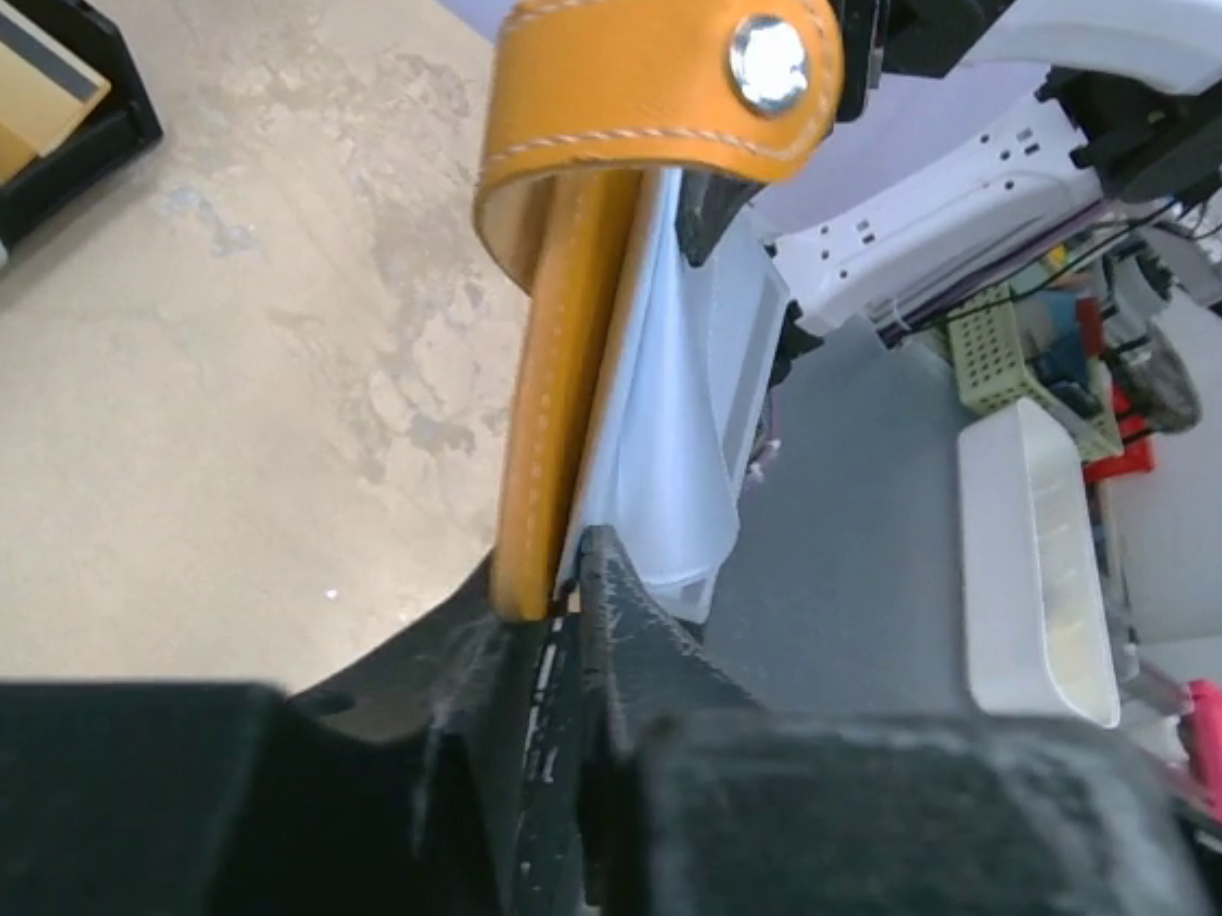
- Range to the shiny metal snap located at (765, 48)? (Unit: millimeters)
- That's 107 mm.
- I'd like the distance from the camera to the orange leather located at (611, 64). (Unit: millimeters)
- The camera is 110 mm from the orange leather located at (611, 64).
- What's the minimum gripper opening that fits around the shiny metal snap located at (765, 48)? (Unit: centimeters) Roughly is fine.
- Maybe 1 cm.
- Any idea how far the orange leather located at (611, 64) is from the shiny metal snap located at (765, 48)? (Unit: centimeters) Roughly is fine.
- It's about 2 cm.
